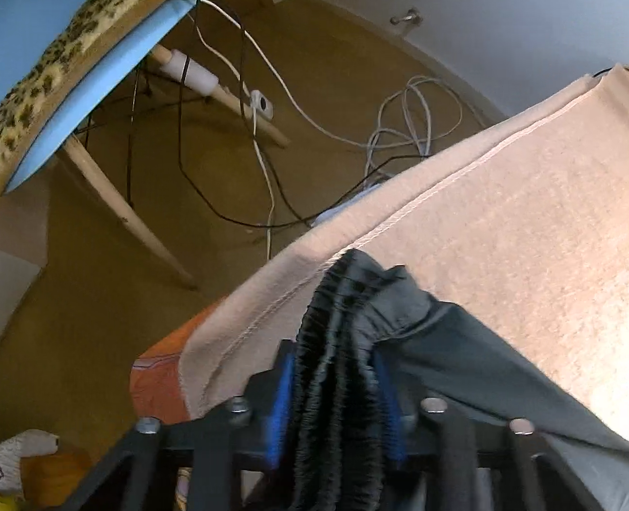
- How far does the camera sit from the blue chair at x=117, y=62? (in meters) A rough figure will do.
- I'd estimate 0.21 meters.
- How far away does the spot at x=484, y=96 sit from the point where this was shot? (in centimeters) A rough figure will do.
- 58 centimeters.
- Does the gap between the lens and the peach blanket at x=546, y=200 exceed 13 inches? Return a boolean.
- False
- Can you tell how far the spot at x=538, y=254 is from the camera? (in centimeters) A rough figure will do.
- I'd estimate 14 centimeters.
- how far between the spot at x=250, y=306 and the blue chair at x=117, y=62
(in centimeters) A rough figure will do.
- 28 centimeters
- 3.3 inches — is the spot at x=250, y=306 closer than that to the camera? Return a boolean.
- False
